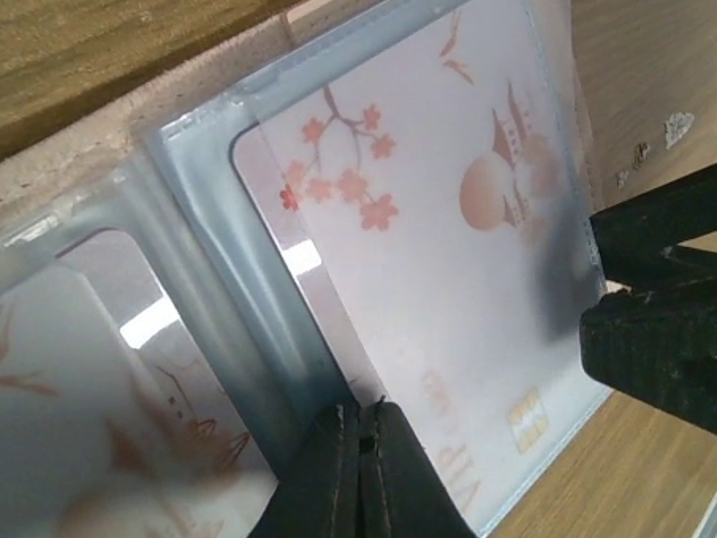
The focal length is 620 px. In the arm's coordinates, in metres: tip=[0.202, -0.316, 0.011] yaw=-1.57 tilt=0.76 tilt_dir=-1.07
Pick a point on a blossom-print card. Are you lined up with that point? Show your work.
Blossom-print card: at (415, 193)
Spot straight below the gripper: (335, 429)
Gap right in the image ≈ 0.007 m
Gap up in the image ≈ 0.038 m
Image right, in the arm's axes = (cos(yaw), sin(yaw)) = (cos(-1.57), sin(-1.57)) = (0.001, -1.000)
Image up, in the arm's axes = (-sin(yaw), cos(yaw)) = (1.000, 0.001)
Move = gap right × image right + gap up × image up = 0.007 × (0.001, -1.000) + 0.038 × (1.000, 0.001) = (0.038, -0.007) m
New position = tip + move = (0.202, -0.316) + (0.038, -0.007) = (0.240, -0.323) m
Distance to move = √(0.038² + (-0.007)²) = 0.039 m
Lined up (within 0.02 m)? 0.039 ≥ 0.02, so no
